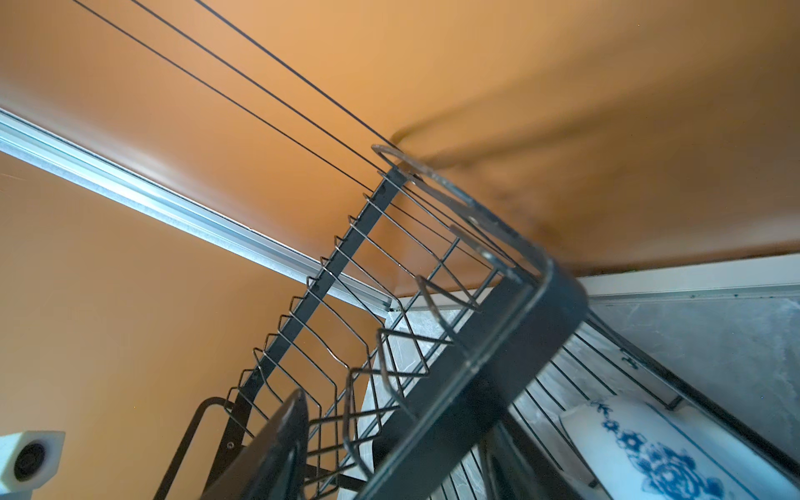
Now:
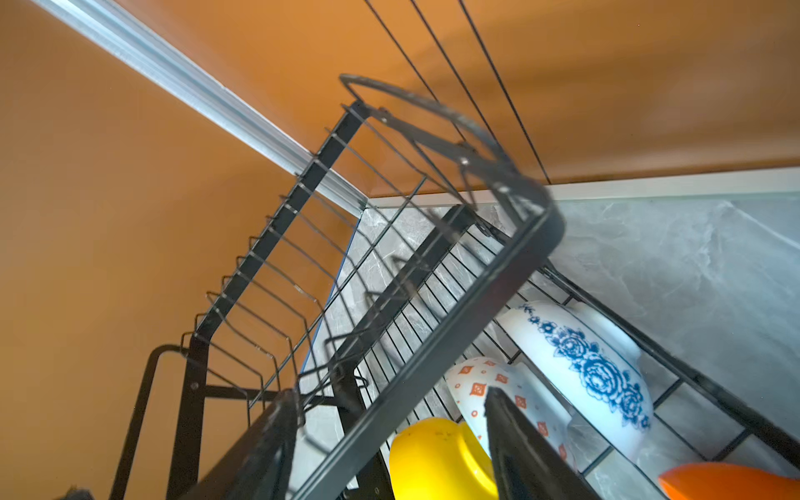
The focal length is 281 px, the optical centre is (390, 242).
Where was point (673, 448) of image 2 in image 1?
out of view
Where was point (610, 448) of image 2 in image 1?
out of view
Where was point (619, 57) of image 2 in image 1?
[572, 168]
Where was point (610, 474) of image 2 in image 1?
out of view
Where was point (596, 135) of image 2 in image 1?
[589, 232]
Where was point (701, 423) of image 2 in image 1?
out of view
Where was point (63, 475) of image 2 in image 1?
out of view
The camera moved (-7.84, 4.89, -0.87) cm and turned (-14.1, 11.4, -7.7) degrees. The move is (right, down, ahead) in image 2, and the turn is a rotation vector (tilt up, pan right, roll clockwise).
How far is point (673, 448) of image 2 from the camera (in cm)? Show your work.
Same point in image 1: out of view, so can't triangulate
Depth ≈ 21.0 cm
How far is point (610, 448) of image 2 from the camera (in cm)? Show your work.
Same point in image 1: out of view, so can't triangulate
Depth ≈ 22.9 cm
